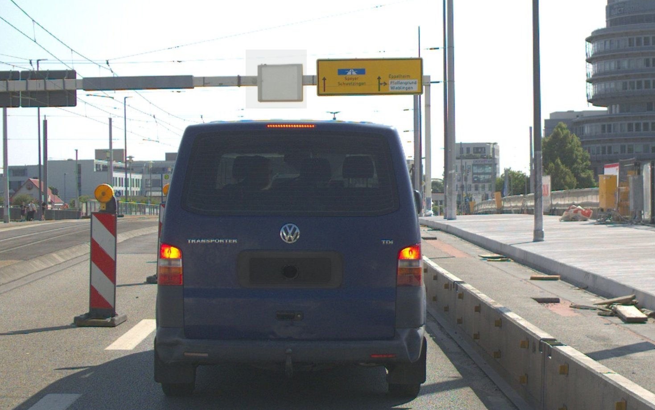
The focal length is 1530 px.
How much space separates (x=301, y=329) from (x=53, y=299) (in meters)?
10.1

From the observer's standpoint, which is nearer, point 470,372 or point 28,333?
point 470,372

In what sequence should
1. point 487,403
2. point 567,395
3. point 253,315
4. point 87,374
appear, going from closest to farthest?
point 567,395 → point 253,315 → point 487,403 → point 87,374

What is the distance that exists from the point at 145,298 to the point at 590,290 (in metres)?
7.35

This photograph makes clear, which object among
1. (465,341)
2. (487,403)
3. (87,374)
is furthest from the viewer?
(465,341)

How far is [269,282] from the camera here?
1000 cm

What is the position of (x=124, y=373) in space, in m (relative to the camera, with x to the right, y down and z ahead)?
(-1.64, 1.35, 12.33)

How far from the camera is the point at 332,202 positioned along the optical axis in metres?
10.0

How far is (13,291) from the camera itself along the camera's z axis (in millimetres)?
20739

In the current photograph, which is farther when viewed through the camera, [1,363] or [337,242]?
[1,363]

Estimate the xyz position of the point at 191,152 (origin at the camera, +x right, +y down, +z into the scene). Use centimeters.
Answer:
(-90, -35, 1015)

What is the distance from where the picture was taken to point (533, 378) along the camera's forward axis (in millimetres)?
10720

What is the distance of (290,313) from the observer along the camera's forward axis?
9.98 metres

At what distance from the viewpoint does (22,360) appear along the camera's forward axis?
43.0 ft

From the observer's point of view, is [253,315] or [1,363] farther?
[1,363]

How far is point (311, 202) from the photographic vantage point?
10005 mm

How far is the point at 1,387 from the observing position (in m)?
11.4

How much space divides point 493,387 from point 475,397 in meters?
0.73

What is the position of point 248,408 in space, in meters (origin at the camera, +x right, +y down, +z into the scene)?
(-0.54, 1.38, 10.45)

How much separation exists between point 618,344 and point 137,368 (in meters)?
4.98

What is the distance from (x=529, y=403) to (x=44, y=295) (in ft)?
35.6

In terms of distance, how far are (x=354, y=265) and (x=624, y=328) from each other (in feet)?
24.1

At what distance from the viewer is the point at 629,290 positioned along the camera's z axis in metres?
21.3
